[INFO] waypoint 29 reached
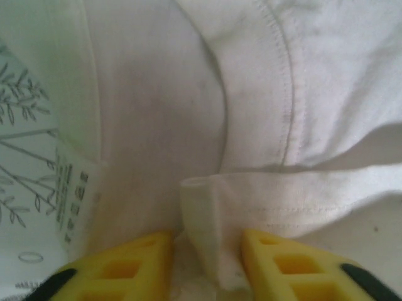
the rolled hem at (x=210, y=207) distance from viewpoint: 9 centimeters
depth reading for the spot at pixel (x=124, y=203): 9 centimeters
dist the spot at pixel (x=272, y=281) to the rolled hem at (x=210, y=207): 3 centimeters
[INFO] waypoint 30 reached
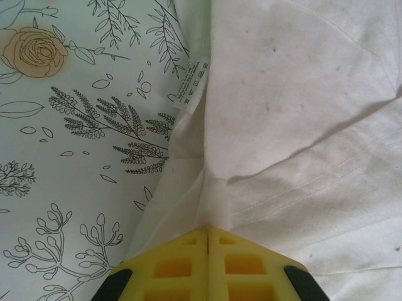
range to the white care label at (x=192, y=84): 14 centimeters
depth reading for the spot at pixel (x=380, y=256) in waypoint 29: 11 centimeters
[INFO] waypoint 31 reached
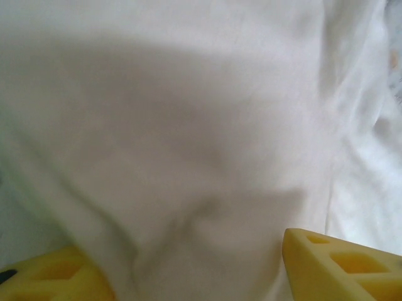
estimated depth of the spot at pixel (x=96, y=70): 9 centimeters
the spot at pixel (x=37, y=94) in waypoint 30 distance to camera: 12 centimeters
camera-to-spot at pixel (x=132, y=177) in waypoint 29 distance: 9 centimeters
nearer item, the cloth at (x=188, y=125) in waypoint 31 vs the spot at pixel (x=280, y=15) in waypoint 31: The cloth at (x=188, y=125) in waypoint 31
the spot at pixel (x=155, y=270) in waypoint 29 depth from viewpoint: 7 centimeters
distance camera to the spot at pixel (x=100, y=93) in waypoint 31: 9 centimeters
